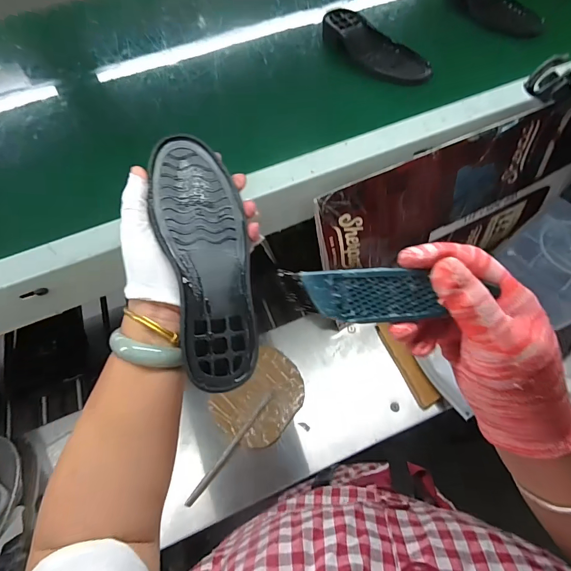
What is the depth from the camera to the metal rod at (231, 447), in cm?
58.0
